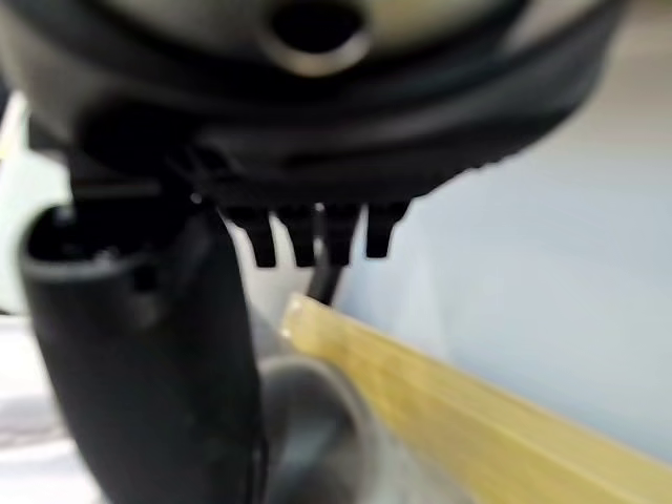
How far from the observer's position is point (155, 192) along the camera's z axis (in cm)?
6.2

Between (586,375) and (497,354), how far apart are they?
0.146 feet

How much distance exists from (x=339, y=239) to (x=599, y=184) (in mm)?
178

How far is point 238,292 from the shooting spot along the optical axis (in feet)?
0.266

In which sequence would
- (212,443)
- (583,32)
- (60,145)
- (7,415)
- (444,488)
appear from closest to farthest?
(583,32), (60,145), (212,443), (7,415), (444,488)

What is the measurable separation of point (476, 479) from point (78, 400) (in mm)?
170

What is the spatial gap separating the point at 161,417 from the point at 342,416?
0.090 m

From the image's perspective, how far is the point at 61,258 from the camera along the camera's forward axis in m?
0.060

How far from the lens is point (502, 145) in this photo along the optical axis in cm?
5.2

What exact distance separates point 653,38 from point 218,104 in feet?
0.961

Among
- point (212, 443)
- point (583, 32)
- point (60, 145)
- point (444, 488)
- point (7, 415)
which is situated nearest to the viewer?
point (583, 32)

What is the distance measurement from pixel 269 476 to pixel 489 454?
11.8cm

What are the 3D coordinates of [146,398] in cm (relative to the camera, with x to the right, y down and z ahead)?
(-3.9, 2.8, 6.5)

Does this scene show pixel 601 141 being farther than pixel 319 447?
Yes

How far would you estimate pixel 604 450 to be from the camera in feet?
0.418

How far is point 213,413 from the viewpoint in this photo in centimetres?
7.7

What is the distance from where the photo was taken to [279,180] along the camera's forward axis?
61 millimetres

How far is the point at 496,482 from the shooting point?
0.148 metres

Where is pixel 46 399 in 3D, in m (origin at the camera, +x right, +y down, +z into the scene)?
(-0.116, 0.055, 0.126)

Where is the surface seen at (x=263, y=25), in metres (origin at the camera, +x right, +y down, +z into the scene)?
(-0.009, -0.031, 0.041)

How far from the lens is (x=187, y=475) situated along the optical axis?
0.252 ft

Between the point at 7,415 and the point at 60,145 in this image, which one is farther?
the point at 7,415
